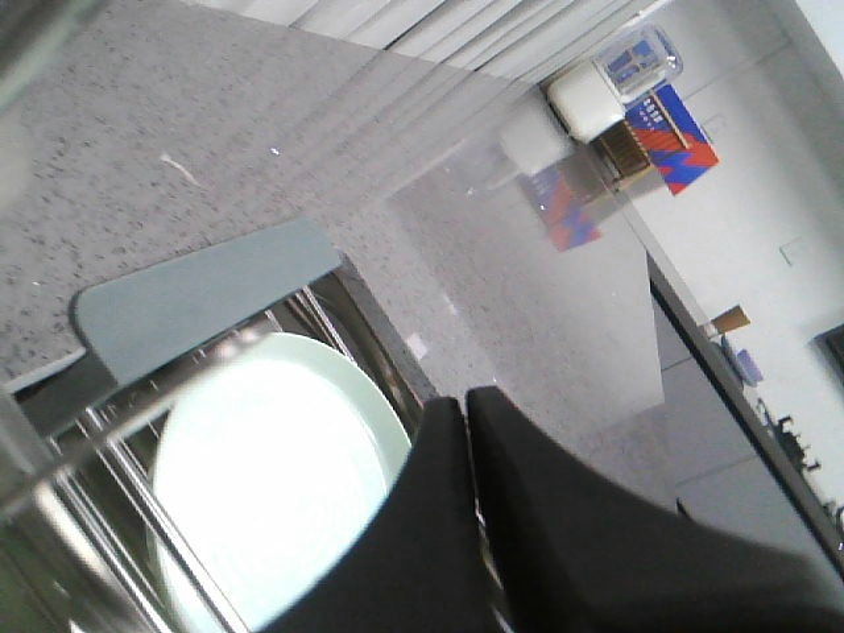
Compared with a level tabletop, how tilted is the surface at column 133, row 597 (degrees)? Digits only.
14

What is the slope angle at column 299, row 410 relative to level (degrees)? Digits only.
26

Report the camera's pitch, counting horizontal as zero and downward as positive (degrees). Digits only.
25

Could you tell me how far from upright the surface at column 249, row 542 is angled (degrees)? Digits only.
80

